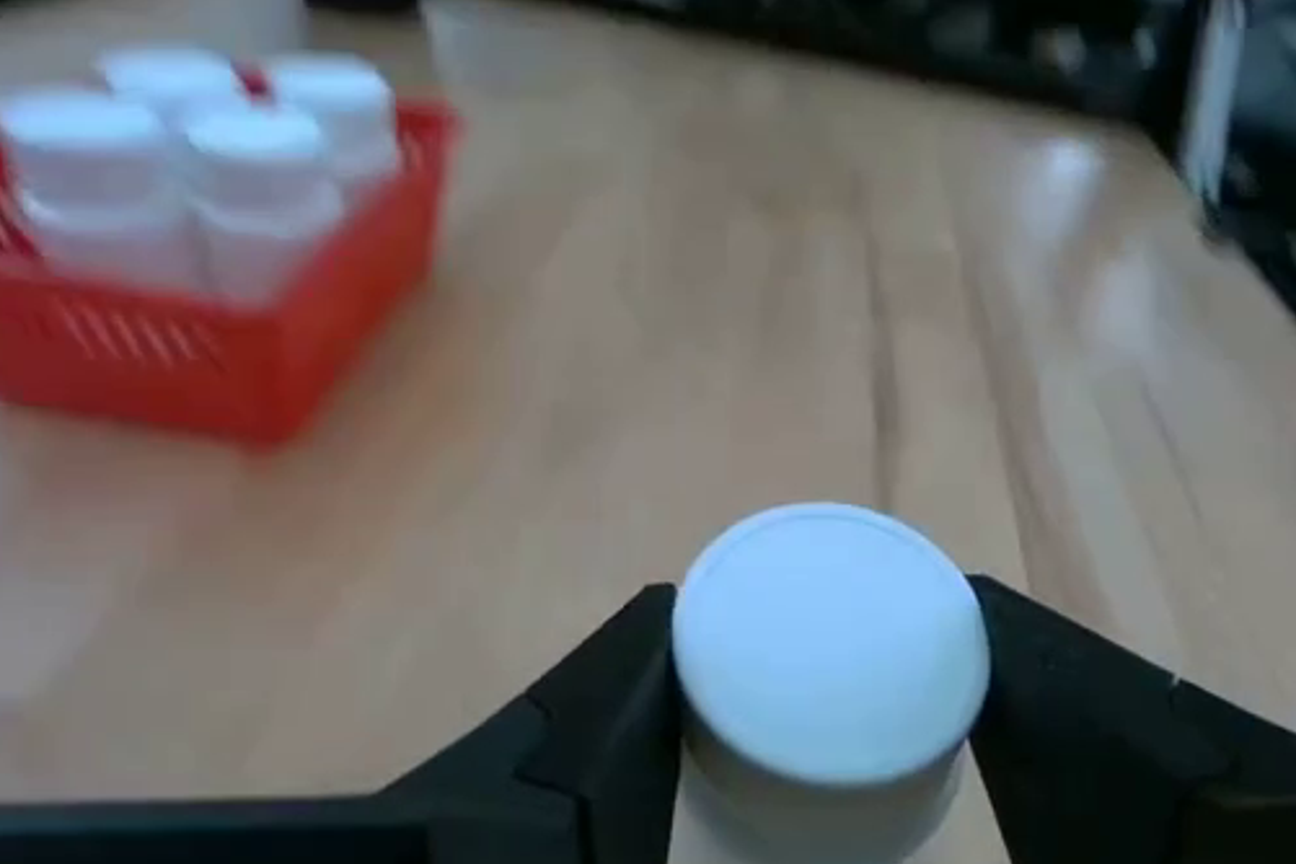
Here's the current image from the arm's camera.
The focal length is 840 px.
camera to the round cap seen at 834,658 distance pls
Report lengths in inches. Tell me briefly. About 3.5 inches.
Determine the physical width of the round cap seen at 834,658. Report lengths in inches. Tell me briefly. About 1.3 inches, judging by the image.
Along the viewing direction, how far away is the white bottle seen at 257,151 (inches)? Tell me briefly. Roughly 8.9 inches from the viewpoint.
